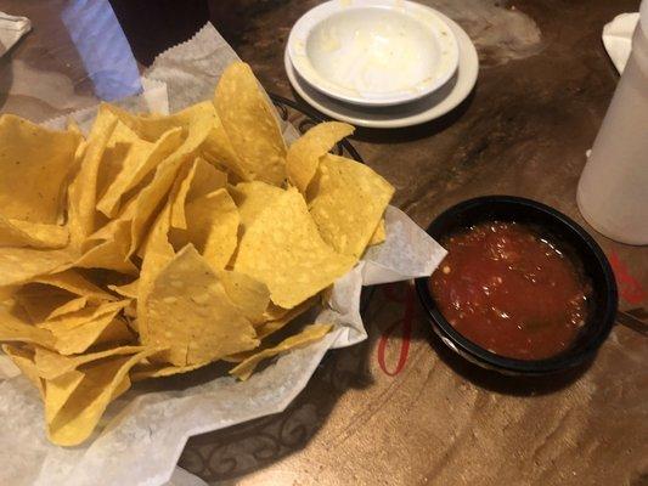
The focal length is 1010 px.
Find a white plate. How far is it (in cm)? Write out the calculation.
Location: (400, 111)
Edges: (313, 106), (475, 79)
Apparent size = sqrt((475 - 313)**2 + (106 - 79)**2) = 164 px
Actual size ~ 11.5 cm
Distance = focal length * actual size / apparent size = 1010 * 11.5 / 164 = 70.8 cm
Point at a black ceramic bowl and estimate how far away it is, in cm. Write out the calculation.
Location: (567, 244)
Edges: (455, 205), (596, 351)
Apparent size = sqrt((596 - 455)**2 + (351 - 205)**2) = 203 px
Actual size ~ 11.7 cm
Distance = focal length * actual size / apparent size = 1010 * 11.7 / 203 = 58.2 cm
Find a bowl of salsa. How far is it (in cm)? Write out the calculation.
Location: (518, 286)
Edges: (428, 232), (606, 337)
Apparent size = sqrt((606 - 428)**2 + (337 - 232)**2) = 207 px
Actual size ~ 11.8 cm
Distance = focal length * actual size / apparent size = 1010 * 11.8 / 207 = 57.6 cm
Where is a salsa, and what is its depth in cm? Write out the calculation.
Location: (510, 290)
Edges: (441, 243), (579, 328)
Apparent size = sqrt((579 - 441)**2 + (328 - 243)**2) = 162 px
Actual size ~ 9.2 cm
Distance = focal length * actual size / apparent size = 1010 * 9.2 / 162 = 57.4 cm
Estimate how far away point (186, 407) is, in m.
0.515
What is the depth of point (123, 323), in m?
0.528
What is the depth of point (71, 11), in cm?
84.3
